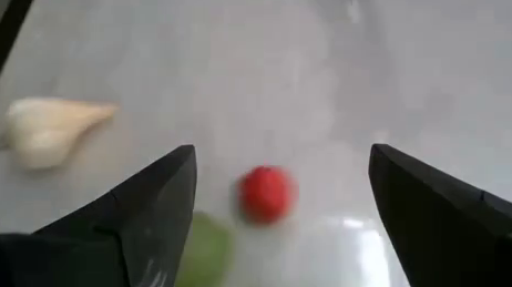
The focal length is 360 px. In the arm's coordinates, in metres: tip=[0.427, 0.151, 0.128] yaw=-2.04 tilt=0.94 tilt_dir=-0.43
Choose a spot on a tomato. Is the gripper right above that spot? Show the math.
Tomato: pixel (267, 192)
Going straight down, the gripper lands at: (279, 247)
Gap right in the picture: about -0.006 m
Gap up in the picture: about 0.024 m
Picture right, in the arm's axes = (cos(yaw), sin(yaw)) = (cos(-2.04), sin(-2.04)) = (-0.452, -0.892)
Picture up, in the arm's axes = (-sin(yaw), cos(yaw)) = (0.892, -0.452)
Move = gap right * picture right + gap up * picture up = -0.006 * (-0.452, -0.892) + 0.024 * (0.892, -0.452) = (0.024, -0.005) m
Goal = tip + move = (0.427, 0.151) + (0.024, -0.005) = (0.451, 0.146) m
Length of the move = sqrt(0.024^2 + (-0.005)^2) = 0.025 m
Lined up (within 0.02 m)? 0.025 >= 0.02, so no
